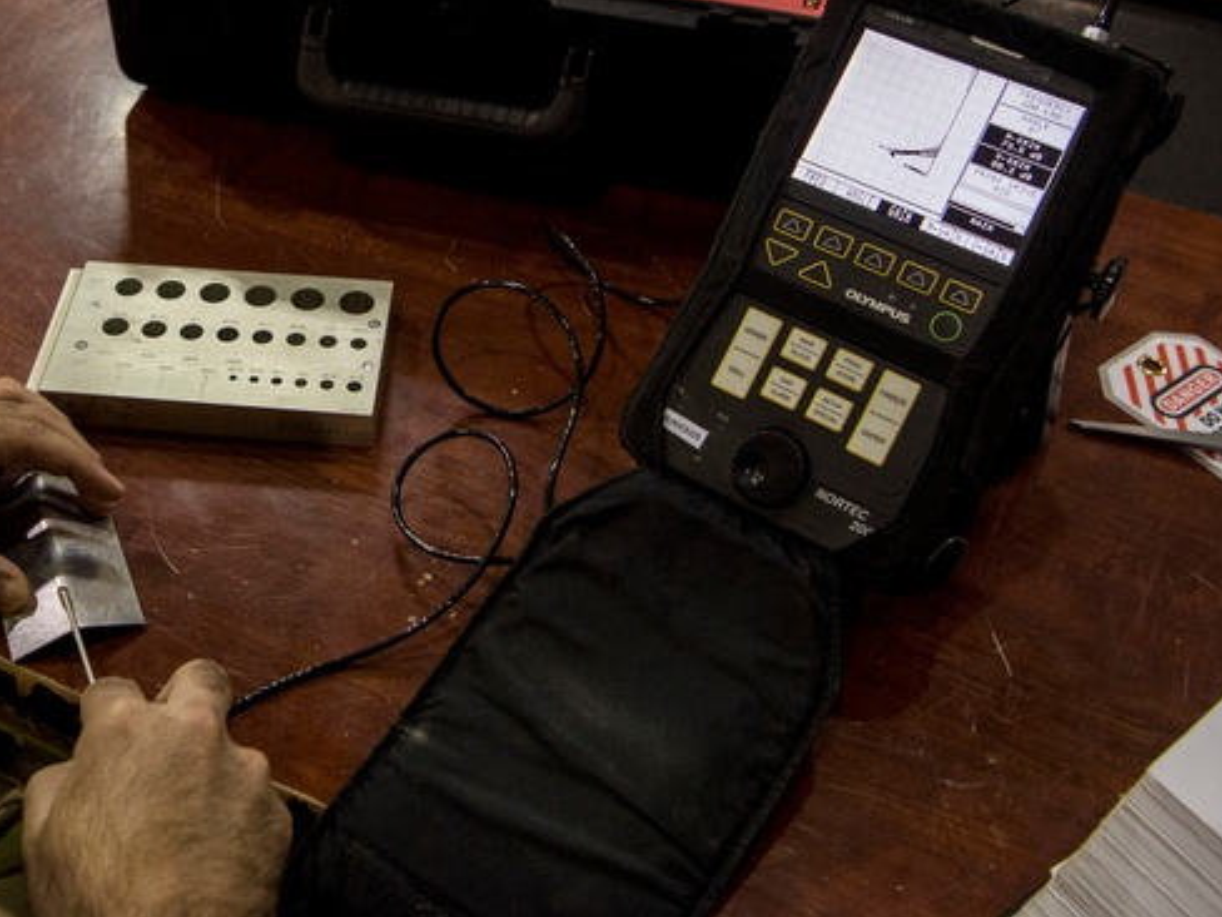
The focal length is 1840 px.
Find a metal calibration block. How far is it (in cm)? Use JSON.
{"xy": [219, 352], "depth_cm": 88.1}
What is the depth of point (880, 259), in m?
0.81
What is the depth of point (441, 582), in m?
0.80
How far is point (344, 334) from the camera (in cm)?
88.8
